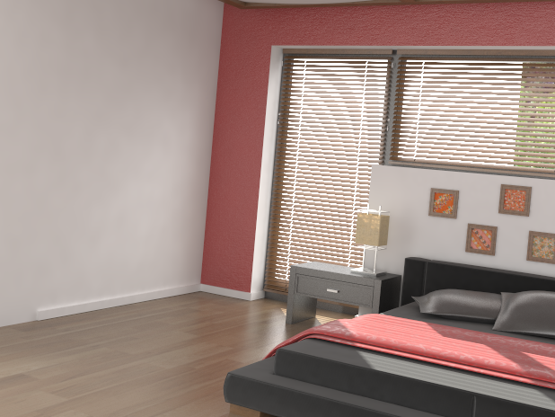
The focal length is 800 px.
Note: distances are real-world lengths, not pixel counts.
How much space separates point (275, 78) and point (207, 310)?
1993 millimetres

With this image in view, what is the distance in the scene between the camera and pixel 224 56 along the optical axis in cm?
669

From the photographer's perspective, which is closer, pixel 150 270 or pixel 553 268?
pixel 553 268

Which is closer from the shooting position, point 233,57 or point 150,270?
point 150,270

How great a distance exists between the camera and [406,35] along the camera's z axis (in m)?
5.92

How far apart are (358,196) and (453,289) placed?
1.46 m

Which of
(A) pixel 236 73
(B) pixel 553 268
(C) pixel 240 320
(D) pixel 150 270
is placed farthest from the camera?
(A) pixel 236 73

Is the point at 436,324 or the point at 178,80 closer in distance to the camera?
the point at 436,324

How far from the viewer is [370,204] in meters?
5.98

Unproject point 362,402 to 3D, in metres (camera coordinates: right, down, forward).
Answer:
(0.36, 0.82, 3.45)

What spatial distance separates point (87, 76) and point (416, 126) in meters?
2.48

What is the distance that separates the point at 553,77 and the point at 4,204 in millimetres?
3823

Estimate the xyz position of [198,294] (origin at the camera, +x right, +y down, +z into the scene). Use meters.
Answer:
(-0.66, 0.71, 6.66)

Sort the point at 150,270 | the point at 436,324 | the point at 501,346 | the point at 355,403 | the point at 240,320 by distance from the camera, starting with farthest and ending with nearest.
1. the point at 150,270
2. the point at 240,320
3. the point at 436,324
4. the point at 501,346
5. the point at 355,403

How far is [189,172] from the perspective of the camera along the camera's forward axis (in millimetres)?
6504

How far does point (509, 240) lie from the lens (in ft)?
18.0

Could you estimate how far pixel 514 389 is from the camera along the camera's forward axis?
3.43 metres

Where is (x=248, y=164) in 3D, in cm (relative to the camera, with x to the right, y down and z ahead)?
(-24, -37, 659)

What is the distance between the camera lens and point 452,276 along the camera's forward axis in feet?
18.0

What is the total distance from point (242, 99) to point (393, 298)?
2106 millimetres

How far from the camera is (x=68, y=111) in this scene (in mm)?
5211

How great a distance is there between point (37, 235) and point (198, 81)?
2049 mm

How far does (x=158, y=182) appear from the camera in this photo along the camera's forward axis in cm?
616
